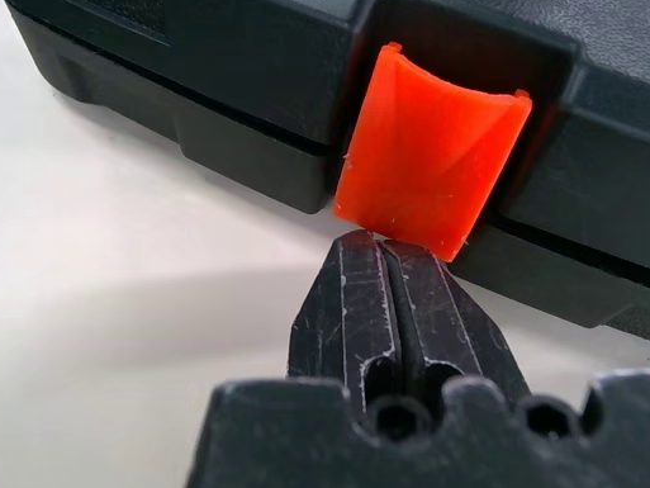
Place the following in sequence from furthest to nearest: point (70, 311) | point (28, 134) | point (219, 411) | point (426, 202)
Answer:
point (28, 134)
point (70, 311)
point (426, 202)
point (219, 411)

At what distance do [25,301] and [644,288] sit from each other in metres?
0.13

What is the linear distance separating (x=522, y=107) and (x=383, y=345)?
0.04 metres

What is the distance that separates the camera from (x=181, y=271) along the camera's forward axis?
0.12 metres

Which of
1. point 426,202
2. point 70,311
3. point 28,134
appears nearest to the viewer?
point 426,202

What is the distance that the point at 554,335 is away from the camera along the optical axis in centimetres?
11.4

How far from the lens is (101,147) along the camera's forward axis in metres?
0.13

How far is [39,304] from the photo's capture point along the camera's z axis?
0.11 metres

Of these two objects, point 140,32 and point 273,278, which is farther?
point 273,278

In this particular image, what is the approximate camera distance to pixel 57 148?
0.13 metres

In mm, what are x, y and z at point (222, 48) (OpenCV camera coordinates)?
(-19, -36, 90)

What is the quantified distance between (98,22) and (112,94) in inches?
1.27

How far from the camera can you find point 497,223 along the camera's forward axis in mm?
99

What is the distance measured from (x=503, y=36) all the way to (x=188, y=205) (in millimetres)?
83

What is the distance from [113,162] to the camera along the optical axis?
13.2 centimetres

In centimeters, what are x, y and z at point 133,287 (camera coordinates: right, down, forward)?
(-4.3, 1.0, 11.3)

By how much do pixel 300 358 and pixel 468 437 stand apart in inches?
0.96

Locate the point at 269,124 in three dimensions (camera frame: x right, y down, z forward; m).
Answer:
(-0.012, -0.025, 0.105)

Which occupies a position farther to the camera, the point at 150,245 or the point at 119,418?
the point at 150,245

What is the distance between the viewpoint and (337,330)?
6.5 centimetres

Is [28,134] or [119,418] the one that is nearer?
[119,418]

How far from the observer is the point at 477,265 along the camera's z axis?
0.365 feet

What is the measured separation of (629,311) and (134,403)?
0.11m
